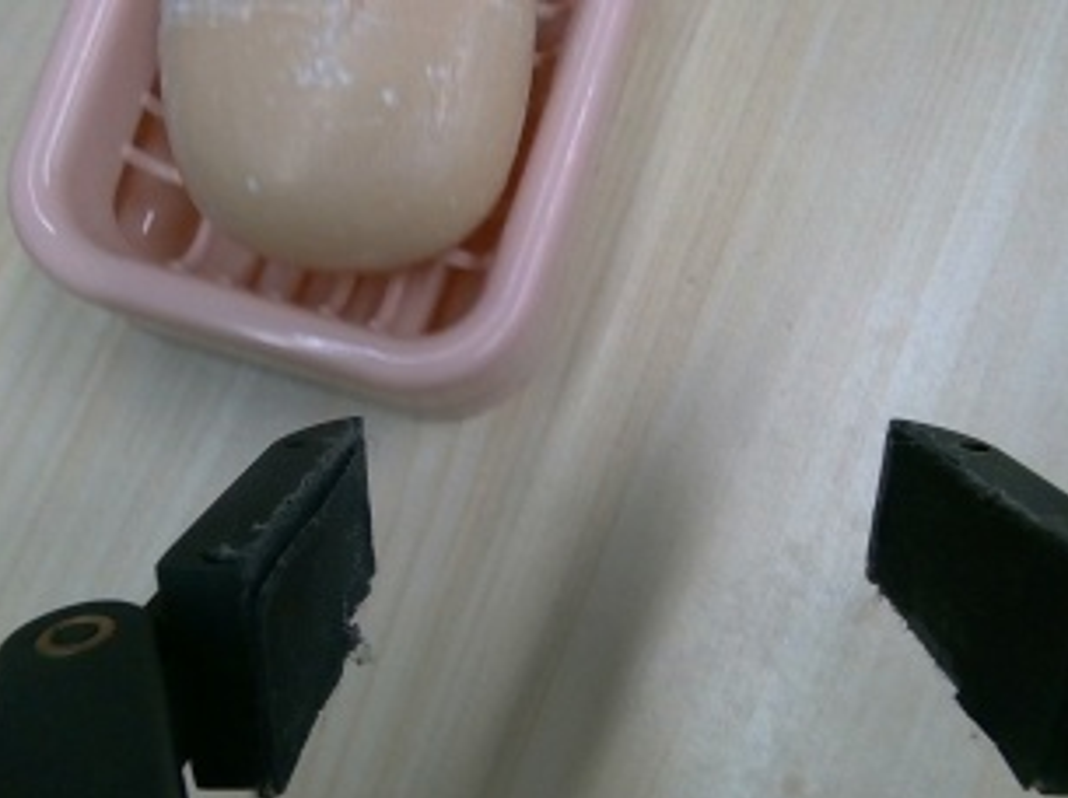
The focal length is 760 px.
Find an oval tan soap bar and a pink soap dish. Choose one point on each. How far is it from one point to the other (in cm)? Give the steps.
Oval tan soap bar: at (348, 99), depth ≈ 10.5 cm
Pink soap dish: at (446, 358), depth ≈ 11.4 cm
Gap across the image ≈ 3.7 cm
Depth gap = 11.4 − 10.5 = 0.9 cm
Distance = √(gap across the image² + depth gap²) = √(3.7² + 0.9²) = 3.8 cm
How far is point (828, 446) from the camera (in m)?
0.15
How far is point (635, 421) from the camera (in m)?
0.15
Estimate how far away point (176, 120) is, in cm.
11.0
